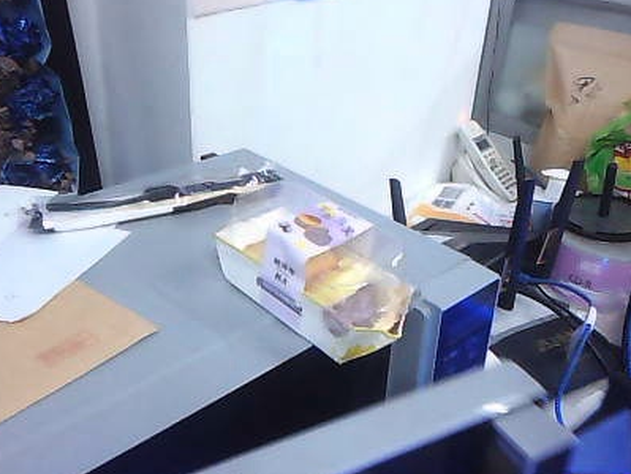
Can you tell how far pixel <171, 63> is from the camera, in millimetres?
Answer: 812 millimetres
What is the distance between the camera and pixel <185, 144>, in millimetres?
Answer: 846 millimetres
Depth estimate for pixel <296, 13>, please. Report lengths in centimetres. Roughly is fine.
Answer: 87 centimetres
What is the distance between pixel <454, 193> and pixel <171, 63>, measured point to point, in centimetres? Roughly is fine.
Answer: 56 centimetres
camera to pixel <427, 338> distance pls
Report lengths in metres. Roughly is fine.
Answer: 0.52 metres
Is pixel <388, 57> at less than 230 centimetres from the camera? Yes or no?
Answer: yes
